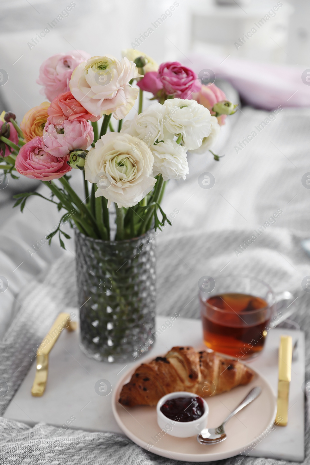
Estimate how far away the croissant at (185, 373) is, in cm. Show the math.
Opposite edges: (119, 396), (254, 373)
True size across the view ≈ 18.9 cm
Size in the image = √((254 - 119)² + (396 - 373)²) = 137 px
Focal length ≈ 440 px
Depth = focal length · true size / size in the image = 440 · 18.9 / 137 = 60.7 cm
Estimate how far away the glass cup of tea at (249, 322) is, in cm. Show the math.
Opposite edges: (201, 312), (292, 312)
True size across the view ≈ 15.0 cm
Size in the image = 292 - 201 = 91 px
Depth = focal length · true size / size in the image = 440 · 15.0 / 91 = 72.5 cm
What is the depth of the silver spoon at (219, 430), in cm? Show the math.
Opposite edges: (198, 441), (261, 389)
True size across the view ≈ 10.3 cm
Size in the image = √((261 - 198)² + (441 - 389)²) = 82 px
Depth = focal length · true size / size in the image = 440 · 10.3 / 82 = 55.3 cm
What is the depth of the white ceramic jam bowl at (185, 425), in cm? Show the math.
Opposite edges: (156, 411), (208, 411)
True size across the view ≈ 6.5 cm
Size in the image = 208 - 156 = 52 px
Depth = focal length · true size / size in the image = 440 · 6.5 / 52 = 55.0 cm
